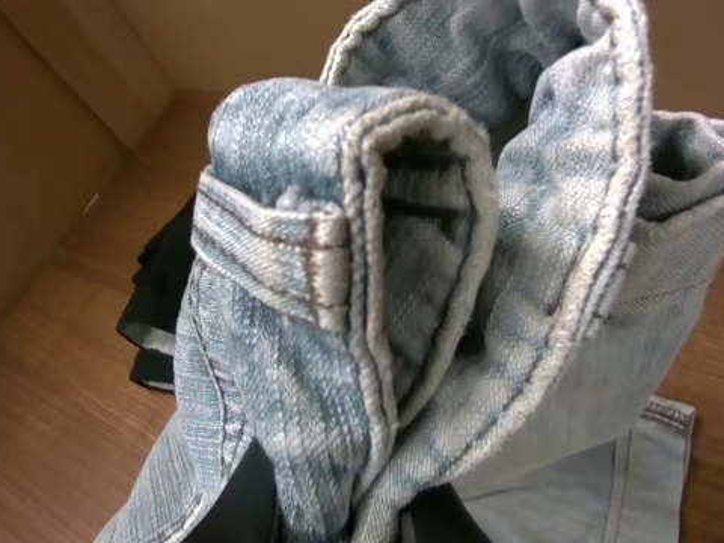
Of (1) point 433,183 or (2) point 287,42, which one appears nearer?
(1) point 433,183

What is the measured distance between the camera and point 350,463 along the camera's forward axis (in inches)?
2.60

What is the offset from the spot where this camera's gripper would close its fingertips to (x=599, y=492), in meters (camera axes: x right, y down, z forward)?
(0.144, 0.096, 0.196)

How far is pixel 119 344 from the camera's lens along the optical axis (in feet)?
1.506

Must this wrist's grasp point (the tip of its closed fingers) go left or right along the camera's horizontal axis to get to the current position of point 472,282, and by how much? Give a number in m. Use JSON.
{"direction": "right", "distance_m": 0.020}

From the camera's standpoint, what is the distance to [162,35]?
21.88 inches

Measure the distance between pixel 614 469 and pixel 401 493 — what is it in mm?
287

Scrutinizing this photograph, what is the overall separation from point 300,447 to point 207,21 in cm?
53.5

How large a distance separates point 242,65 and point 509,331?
55.1cm

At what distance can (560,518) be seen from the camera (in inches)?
11.44

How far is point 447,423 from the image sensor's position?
0.068 metres

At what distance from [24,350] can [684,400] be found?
22.88 inches

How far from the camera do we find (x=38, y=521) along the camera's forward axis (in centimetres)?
39.1

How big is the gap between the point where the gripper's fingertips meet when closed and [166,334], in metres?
0.326

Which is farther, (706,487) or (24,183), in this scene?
(24,183)

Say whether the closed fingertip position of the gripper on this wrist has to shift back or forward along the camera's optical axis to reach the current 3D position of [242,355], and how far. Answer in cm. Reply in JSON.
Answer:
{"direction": "back", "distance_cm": 2.1}

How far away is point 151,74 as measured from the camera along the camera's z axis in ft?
2.000

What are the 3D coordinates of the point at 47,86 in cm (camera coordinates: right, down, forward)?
(-33.8, -19.9, 51.0)

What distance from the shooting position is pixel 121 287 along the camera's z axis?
0.498 metres

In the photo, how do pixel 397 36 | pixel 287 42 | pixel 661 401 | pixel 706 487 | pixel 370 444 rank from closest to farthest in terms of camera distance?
pixel 370 444
pixel 397 36
pixel 706 487
pixel 661 401
pixel 287 42

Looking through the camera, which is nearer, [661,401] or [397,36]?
[397,36]

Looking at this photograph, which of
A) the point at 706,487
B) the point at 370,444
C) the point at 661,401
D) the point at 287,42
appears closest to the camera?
the point at 370,444

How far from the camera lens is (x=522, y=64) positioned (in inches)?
3.72

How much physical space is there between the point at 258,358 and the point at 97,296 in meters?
0.506

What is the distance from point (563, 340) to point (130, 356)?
0.459 m

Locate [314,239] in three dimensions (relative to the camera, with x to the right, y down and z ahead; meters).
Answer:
(-0.006, -0.004, 0.061)

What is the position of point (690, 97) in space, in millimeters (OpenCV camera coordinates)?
(225, -120, 341)
